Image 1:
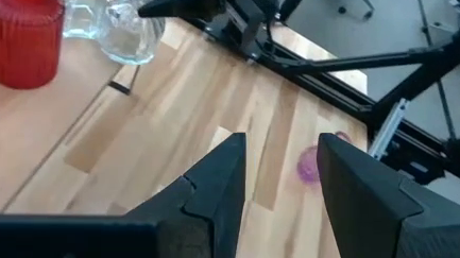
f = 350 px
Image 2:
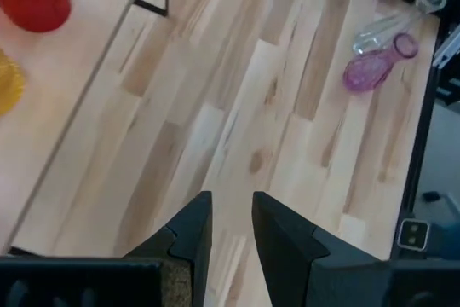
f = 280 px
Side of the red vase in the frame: left.
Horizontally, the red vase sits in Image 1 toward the left.
